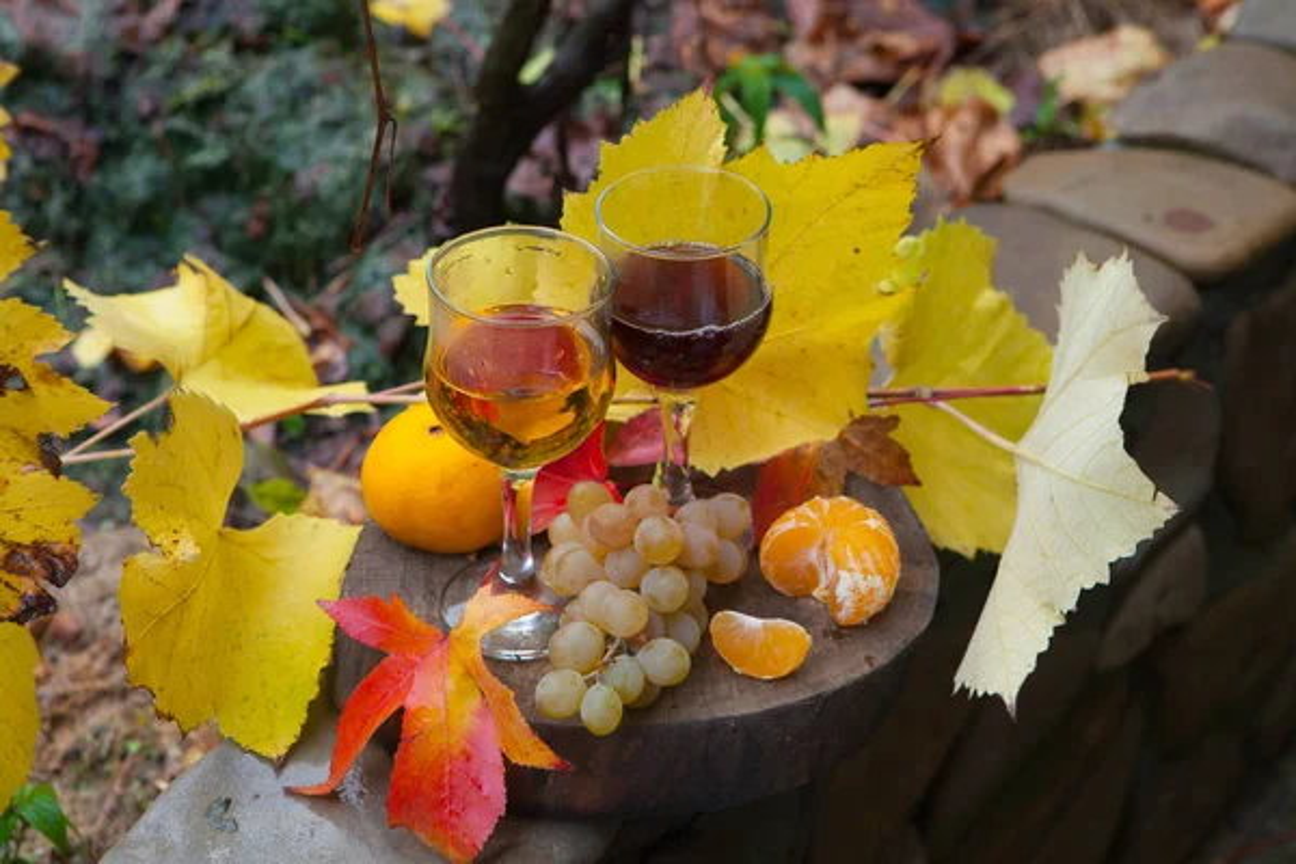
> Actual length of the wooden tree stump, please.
around 0.242 m
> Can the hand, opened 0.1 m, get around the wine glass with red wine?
yep
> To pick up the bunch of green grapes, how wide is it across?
around 0.069 m
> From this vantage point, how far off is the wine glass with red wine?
around 0.838 m
